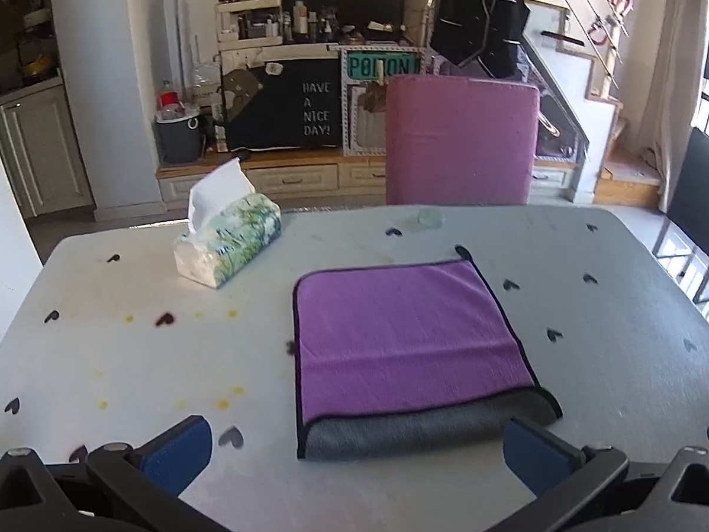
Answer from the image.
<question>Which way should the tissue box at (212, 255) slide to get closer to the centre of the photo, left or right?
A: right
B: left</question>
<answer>A: right</answer>
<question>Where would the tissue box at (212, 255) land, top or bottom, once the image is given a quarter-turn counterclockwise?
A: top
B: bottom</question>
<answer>B: bottom</answer>
